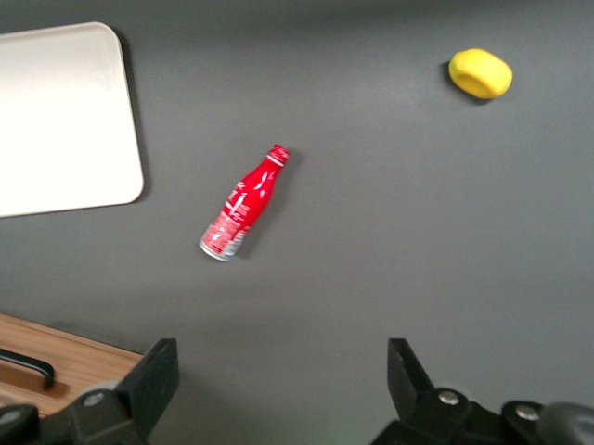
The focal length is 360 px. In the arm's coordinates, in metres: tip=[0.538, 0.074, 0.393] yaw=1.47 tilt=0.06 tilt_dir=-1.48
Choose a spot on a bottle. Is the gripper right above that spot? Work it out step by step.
Bottle: at (248, 199)
Where the gripper would land: (310, 220)
Gap right in the picture ≈ -0.086 m
Gap up in the picture ≈ 0.038 m
Picture right, in the arm's axes = (cos(yaw), sin(yaw)) = (cos(1.47), sin(1.47)) = (0.101, 0.995)
Picture up, in the arm's axes = (-sin(yaw), cos(yaw)) = (-0.995, 0.101)
Move = gap right * picture right + gap up * picture up = -0.086 * (0.101, 0.995) + 0.038 * (-0.995, 0.101) = (-0.046, -0.082) m
Goal = tip + move = (0.538, 0.074) + (-0.046, -0.082) = (0.492, -0.008) m
Length of the move = sqrt((-0.046)^2 + (-0.082)^2) = 0.094 m
Lined up (within 0.02 m)? 0.094 >= 0.02, so no
